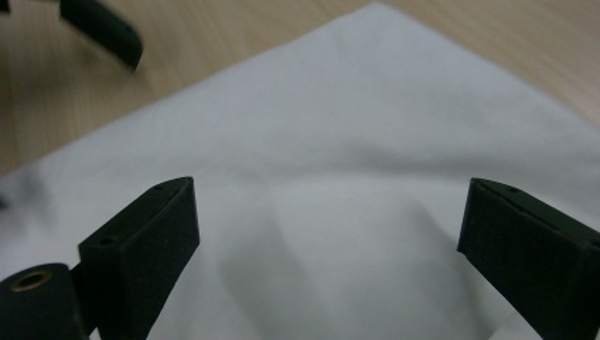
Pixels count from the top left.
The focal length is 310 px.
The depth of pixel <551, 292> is 6.6 centimeters.
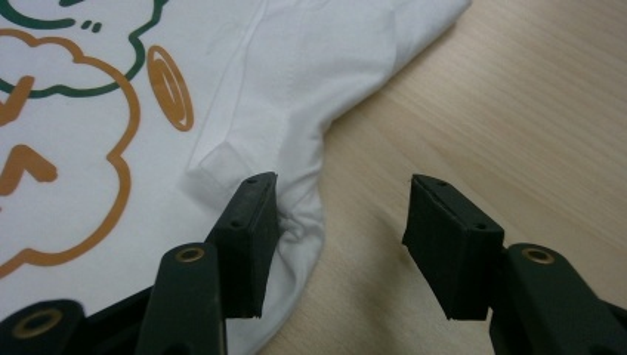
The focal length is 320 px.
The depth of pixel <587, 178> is 14.3 centimeters.
